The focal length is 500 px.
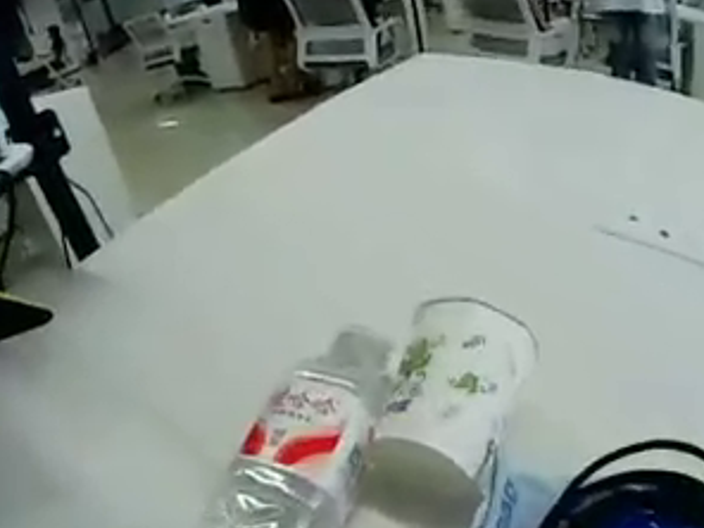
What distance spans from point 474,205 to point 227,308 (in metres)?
0.244

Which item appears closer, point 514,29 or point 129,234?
point 129,234

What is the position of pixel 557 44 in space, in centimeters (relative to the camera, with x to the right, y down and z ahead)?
(113.0, -119.7, 234.2)

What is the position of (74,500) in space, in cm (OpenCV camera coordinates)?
(-16.1, 13.7, 23.7)

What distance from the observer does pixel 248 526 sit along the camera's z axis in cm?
18.1

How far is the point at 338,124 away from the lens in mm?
688

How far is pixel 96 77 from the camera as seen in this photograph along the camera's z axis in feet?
15.347

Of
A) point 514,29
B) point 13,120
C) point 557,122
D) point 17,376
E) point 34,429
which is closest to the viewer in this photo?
point 34,429

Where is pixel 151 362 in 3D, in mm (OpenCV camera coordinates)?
(-143, 69, 333)

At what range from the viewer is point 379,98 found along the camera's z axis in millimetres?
773

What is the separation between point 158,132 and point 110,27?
2447 millimetres

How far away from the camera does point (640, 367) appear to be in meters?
0.282

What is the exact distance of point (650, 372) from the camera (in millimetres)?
278

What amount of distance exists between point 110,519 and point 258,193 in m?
0.378

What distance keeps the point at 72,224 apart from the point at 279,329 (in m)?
0.371

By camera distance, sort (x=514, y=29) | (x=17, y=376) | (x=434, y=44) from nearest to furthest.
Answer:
(x=17, y=376) < (x=514, y=29) < (x=434, y=44)

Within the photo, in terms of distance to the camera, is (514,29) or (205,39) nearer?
(514,29)

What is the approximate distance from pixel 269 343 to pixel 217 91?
428.5cm

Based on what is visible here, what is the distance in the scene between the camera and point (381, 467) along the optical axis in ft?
0.755

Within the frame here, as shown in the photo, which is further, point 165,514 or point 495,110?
point 495,110

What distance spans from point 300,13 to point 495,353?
283.8cm

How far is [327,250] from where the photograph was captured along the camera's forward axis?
42.3 cm

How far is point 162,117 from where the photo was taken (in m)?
3.796
